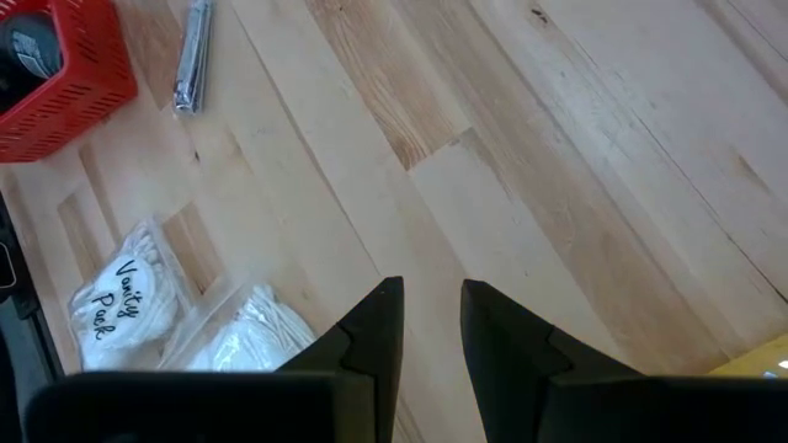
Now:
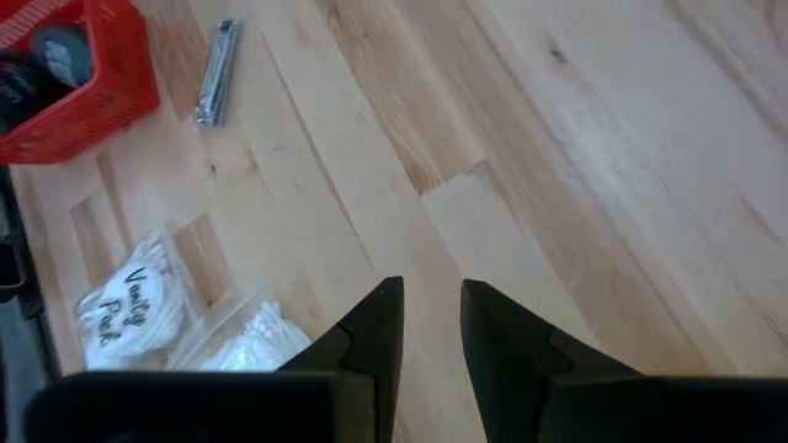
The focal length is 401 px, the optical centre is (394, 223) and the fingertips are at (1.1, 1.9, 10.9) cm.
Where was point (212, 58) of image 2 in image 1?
[187, 42]
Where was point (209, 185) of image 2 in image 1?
[194, 173]
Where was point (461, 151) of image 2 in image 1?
[445, 121]
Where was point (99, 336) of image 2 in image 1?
[94, 330]
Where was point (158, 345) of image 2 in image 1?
[153, 335]
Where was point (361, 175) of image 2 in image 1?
[346, 153]
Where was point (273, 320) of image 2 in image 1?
[266, 303]
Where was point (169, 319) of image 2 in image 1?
[162, 309]
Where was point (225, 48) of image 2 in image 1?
[199, 31]
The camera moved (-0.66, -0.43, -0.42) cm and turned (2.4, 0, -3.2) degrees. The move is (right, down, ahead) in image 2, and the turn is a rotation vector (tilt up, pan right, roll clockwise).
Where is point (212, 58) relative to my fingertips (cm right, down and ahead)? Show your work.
Same point in image 1: (187, 42)
Lens distortion: small, but the point shifts too little to triangulate reliably
Depth ≈ 28.1 cm
Right of the camera = (x − centre x) × depth / focal length = (212 − 394) × 28.1 / 401 = -12.8 cm
Down from the camera = (y − centre y) × depth / focal length = (58 − 223) × 28.1 / 401 = -11.6 cm
From the fingertips = (right, down, depth) − fingertips = (-12.8, -11.6, 28.1) − (1.1, 1.9, 10.9) = (-13.9, -13.5, 17.2) cm
Between the fingers? no
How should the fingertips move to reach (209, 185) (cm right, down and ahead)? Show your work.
Same point in image 1: (194, 173)
Lens distortion: small, but the point shifts too little to triangulate reliably
Depth ≈ 28.2 cm
Right of the camera = (x − centre x) × depth / focal length = (209 − 394) × 28.2 / 401 = -13.0 cm
Down from the camera = (y − centre y) × depth / focal length = (185 − 223) × 28.2 / 401 = -2.7 cm
From the fingertips = (right, down, depth) − fingertips = (-13.0, -2.7, 28.2) − (1.1, 1.9, 10.9) = (-14.1, -4.6, 17.3) cm
Between the fingers? no
